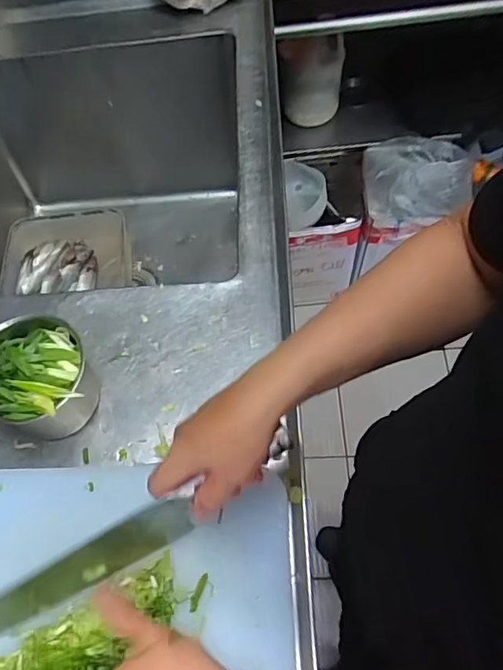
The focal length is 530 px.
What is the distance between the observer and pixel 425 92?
1.253m

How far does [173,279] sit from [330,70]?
69.4 cm

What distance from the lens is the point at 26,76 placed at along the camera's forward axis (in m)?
0.940

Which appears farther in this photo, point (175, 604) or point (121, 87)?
point (121, 87)

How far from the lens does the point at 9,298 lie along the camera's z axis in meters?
0.667

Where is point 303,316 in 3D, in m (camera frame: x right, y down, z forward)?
(0.144, -0.048, 1.579)

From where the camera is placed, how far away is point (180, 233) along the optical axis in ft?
3.717

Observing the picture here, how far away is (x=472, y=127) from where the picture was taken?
151.8 centimetres

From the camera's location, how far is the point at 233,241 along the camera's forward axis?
1.123 metres

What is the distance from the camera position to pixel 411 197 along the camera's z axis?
1.273m

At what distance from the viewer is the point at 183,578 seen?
0.459 metres

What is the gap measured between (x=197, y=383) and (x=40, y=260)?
587 millimetres

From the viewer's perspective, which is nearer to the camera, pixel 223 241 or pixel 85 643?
pixel 85 643

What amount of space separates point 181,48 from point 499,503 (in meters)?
0.870

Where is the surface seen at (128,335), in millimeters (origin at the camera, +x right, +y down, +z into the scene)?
(-154, 2, 635)

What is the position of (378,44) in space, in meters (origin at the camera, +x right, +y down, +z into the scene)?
(0.314, -0.734, 1.450)

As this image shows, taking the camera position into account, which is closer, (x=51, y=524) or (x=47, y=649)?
(x=47, y=649)

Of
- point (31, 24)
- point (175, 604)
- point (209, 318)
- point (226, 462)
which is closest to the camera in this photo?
point (226, 462)

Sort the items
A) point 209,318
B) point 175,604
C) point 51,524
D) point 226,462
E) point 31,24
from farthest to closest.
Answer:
point 31,24 → point 209,318 → point 51,524 → point 175,604 → point 226,462

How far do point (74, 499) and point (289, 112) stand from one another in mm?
1220

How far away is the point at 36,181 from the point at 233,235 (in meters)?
0.443

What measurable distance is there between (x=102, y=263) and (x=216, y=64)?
0.422 m

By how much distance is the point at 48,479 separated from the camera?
0.514 meters
